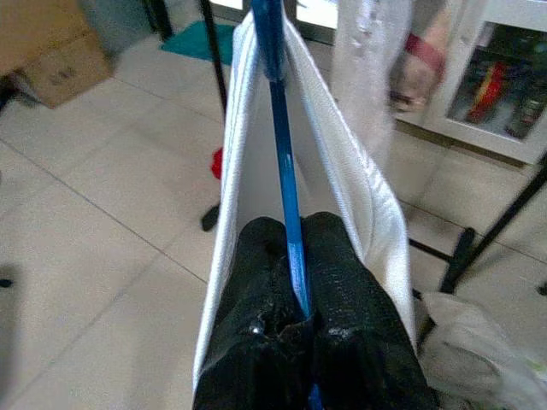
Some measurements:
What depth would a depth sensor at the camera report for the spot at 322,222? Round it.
4 in

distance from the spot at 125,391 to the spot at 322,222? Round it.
34 in

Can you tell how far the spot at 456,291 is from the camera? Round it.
33 in

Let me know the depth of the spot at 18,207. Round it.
42 in

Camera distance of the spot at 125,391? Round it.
30 in

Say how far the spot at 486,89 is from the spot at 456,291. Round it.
21 in

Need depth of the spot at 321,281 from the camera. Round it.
3 in

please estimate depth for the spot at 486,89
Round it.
36 in

